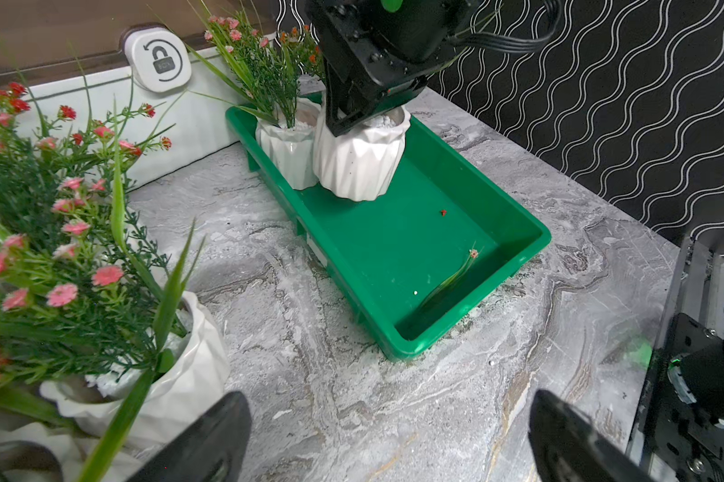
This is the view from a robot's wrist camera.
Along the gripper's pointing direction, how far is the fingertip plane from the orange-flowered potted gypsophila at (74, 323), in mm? Approx. 55 mm
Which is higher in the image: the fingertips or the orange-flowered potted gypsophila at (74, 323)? The orange-flowered potted gypsophila at (74, 323)
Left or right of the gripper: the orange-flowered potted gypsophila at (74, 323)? Left
